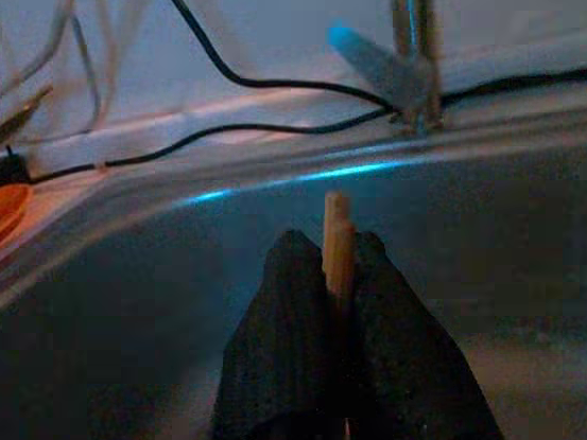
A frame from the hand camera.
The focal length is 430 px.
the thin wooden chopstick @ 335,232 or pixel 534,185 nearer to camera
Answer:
Pretty sure it's the thin wooden chopstick @ 335,232.
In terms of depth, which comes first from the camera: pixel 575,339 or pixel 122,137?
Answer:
pixel 575,339
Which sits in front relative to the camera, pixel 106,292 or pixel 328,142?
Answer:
Closer: pixel 106,292
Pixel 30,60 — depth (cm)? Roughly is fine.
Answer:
Depth: 39 centimeters.
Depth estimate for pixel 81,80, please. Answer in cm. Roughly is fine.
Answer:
Around 40 centimeters.
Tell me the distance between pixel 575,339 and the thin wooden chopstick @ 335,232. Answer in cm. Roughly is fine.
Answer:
31 centimeters or so.
